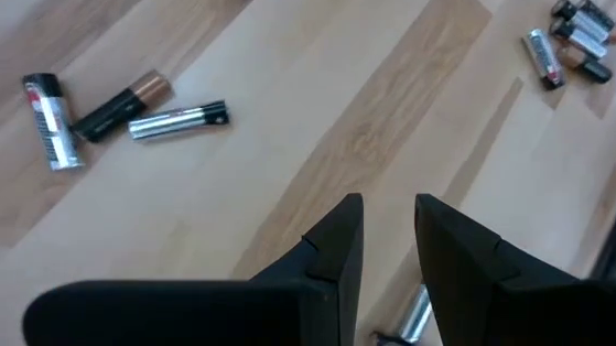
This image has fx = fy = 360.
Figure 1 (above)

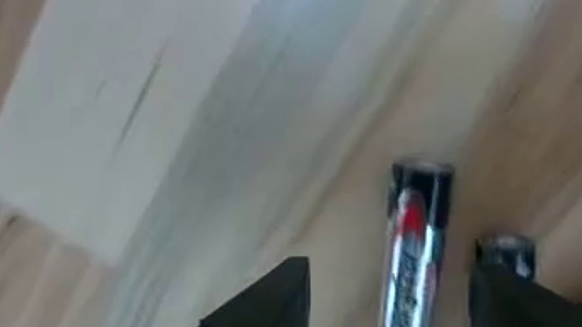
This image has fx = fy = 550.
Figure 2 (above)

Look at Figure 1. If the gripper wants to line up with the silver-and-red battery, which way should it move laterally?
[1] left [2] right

1

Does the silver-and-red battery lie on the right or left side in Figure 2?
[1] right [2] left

1

